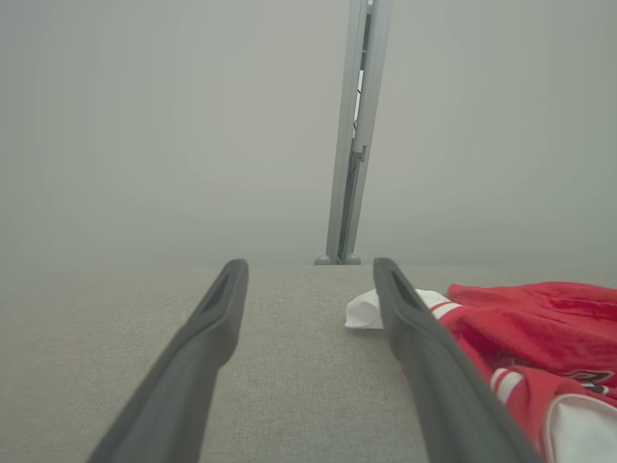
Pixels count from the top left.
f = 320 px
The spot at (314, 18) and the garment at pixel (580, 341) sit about 61.5 cm from each other.
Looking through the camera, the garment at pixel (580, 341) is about 21.4 cm away.
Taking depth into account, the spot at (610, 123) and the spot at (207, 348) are 99.5 cm apart.
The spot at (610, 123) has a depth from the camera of 69.6 cm.
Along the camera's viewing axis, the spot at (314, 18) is 57.6 cm out.
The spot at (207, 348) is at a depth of 7.2 cm.
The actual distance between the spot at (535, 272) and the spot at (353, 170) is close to 39.9 cm.
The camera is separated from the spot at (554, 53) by 63.3 cm.
